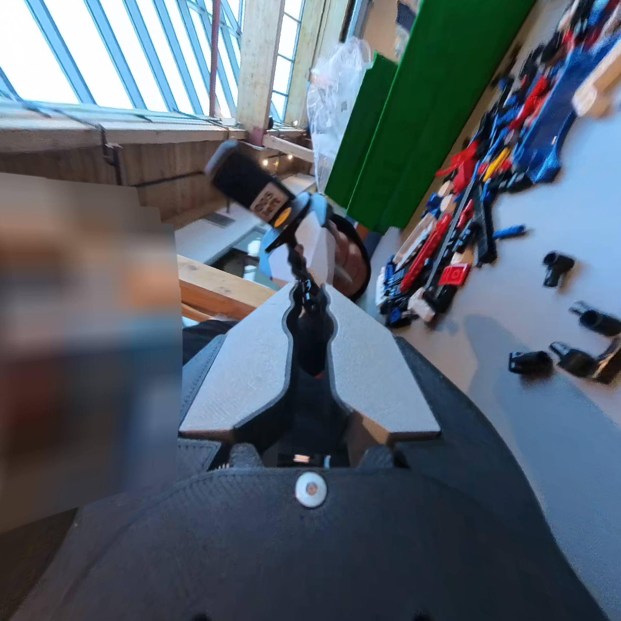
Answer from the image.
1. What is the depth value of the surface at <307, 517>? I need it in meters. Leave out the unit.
0.046
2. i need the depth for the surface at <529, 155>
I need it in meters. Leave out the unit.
0.153
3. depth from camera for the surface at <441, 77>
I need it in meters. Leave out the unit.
0.297
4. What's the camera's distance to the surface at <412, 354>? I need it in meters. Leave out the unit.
0.088
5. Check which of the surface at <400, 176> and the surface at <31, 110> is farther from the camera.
surface at <31, 110>
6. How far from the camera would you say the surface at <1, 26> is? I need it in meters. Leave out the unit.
2.487
